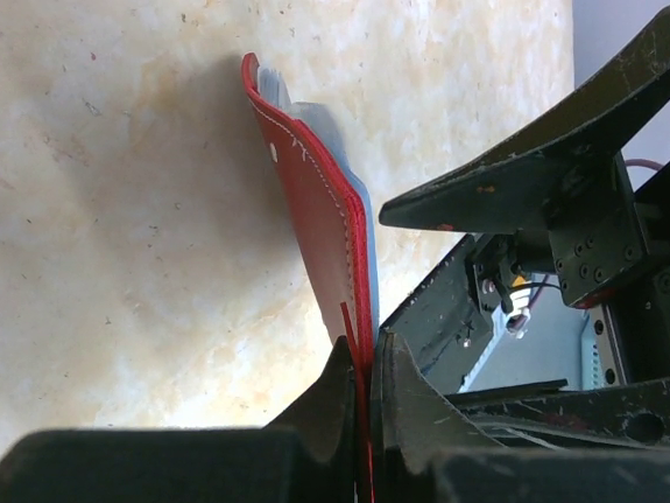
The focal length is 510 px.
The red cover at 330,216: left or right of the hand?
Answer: Left.
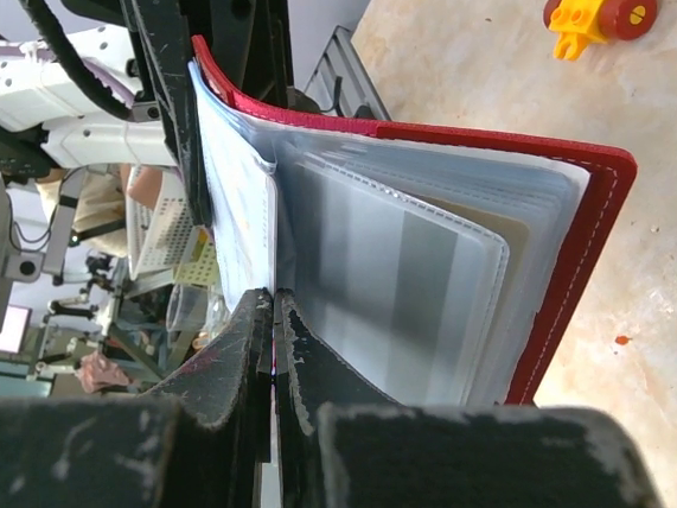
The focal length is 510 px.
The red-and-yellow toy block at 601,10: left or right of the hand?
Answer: Right.
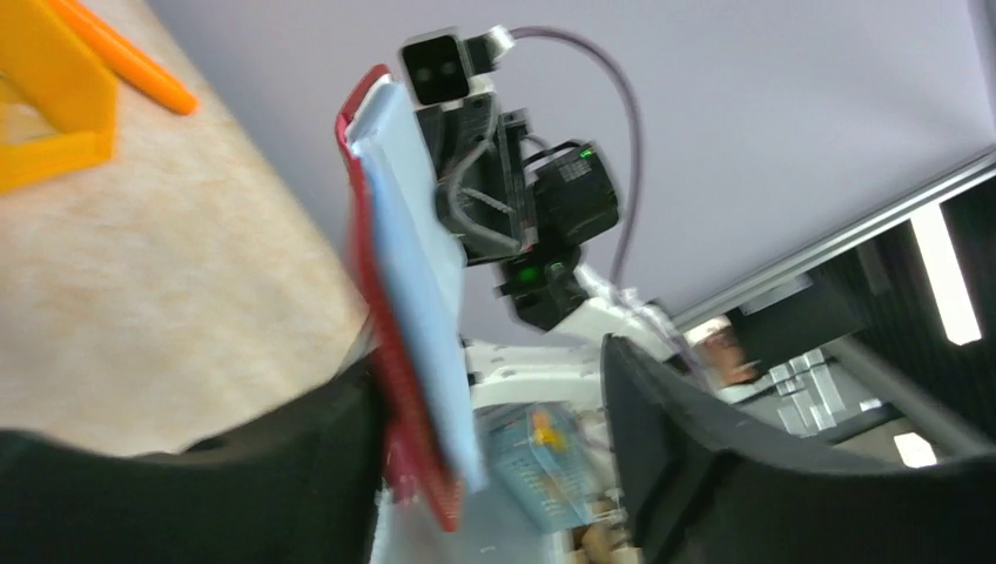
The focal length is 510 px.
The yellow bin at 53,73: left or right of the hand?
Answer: Left.
